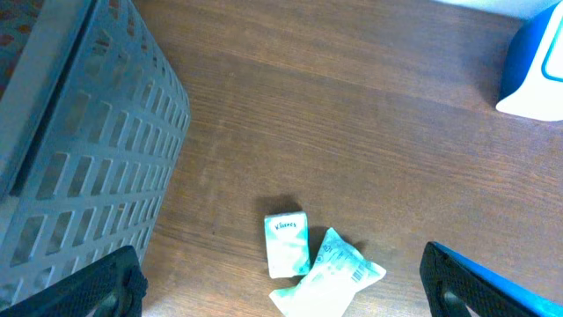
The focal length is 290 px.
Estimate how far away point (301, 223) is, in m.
0.35
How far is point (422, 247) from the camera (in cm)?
37.7
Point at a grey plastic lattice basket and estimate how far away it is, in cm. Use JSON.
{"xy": [79, 151], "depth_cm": 17.8}
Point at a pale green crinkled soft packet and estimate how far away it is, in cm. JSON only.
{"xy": [330, 277], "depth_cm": 35.1}
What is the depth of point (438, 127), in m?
0.39
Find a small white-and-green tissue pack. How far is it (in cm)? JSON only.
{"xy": [288, 245], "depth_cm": 34.9}
